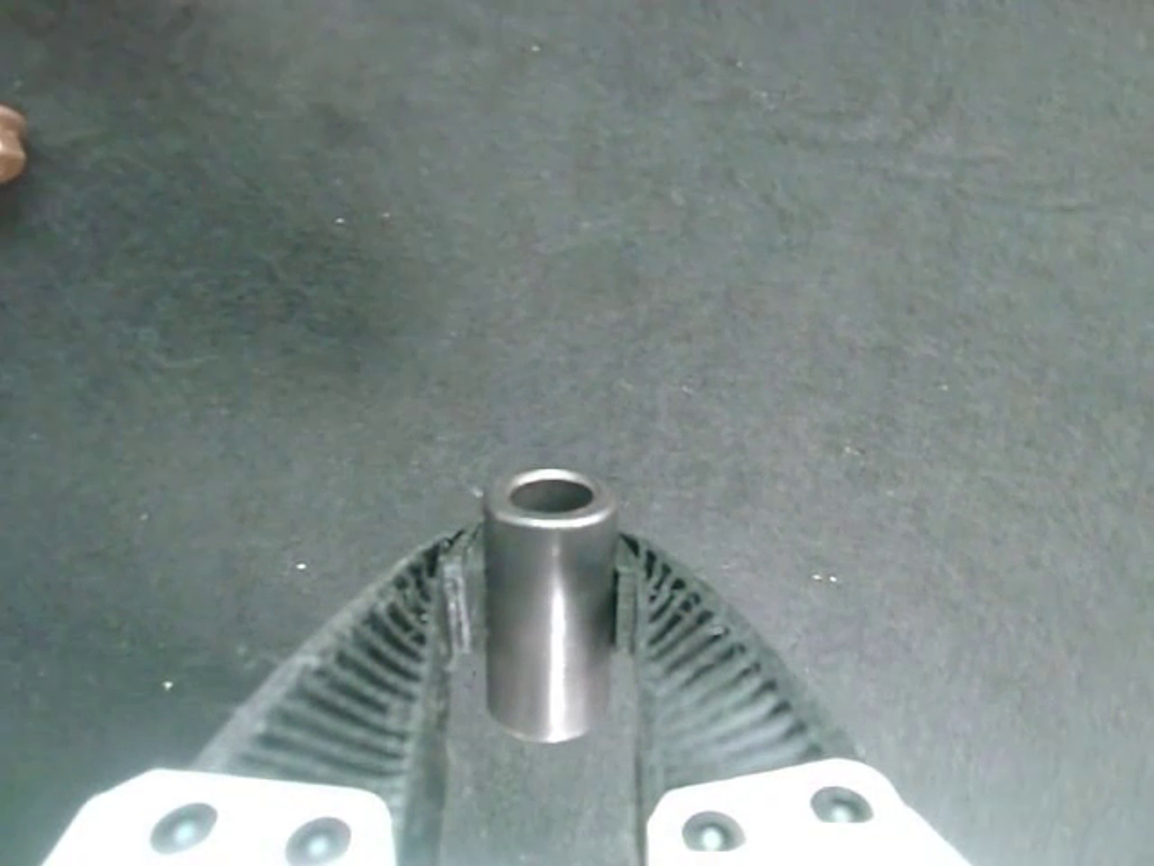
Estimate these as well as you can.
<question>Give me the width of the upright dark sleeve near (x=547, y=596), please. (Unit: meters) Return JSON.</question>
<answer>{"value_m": 0.020}</answer>
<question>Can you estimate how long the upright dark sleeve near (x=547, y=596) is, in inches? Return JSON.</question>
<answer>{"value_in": 1.7}</answer>
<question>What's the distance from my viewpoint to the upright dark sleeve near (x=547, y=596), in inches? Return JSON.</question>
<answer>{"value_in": 4.7}</answer>
